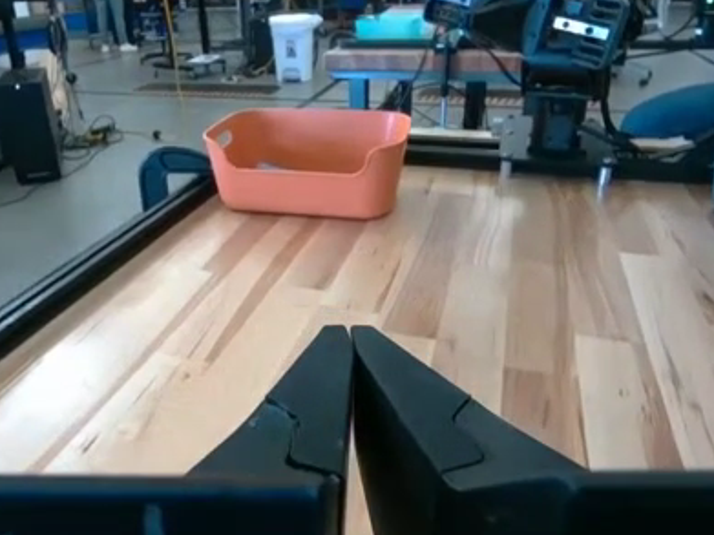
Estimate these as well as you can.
As far as I can tell, point (37, 523) is 3.4 centimetres from the camera.
A straight line from point (461, 212) to point (64, 389) would be 40.5 centimetres long.
Of point (461, 212) and point (64, 389), the more distant from the viewpoint is point (461, 212).
